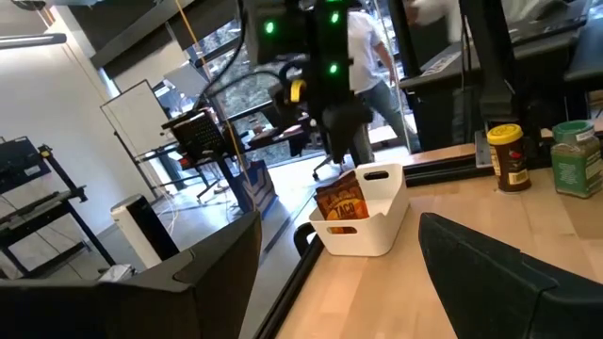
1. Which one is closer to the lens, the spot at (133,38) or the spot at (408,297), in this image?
the spot at (408,297)
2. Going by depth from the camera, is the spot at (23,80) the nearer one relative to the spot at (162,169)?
yes
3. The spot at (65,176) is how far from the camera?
2.44 m
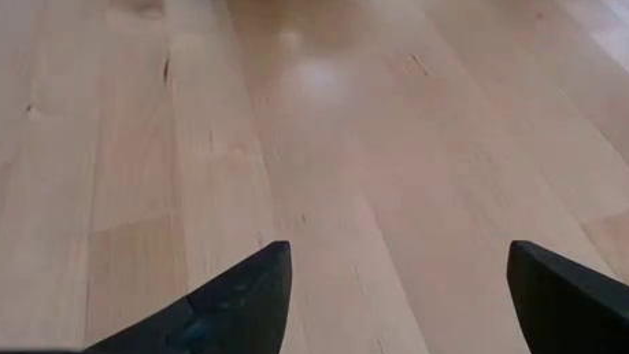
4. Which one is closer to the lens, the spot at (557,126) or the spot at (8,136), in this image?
the spot at (557,126)
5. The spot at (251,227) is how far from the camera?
0.23 m
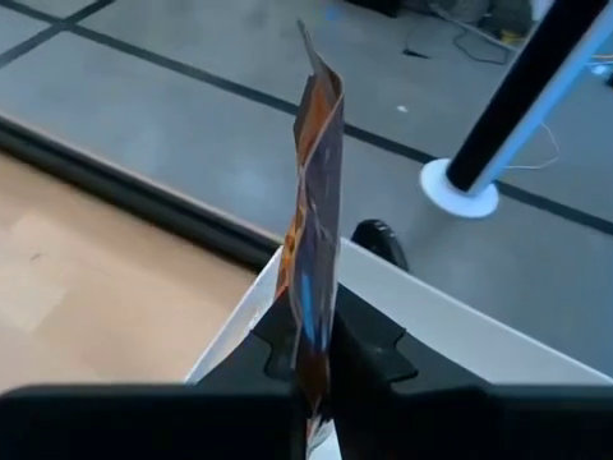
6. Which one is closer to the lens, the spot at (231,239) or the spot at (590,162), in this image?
the spot at (231,239)
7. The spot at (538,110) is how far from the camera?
1.29 m
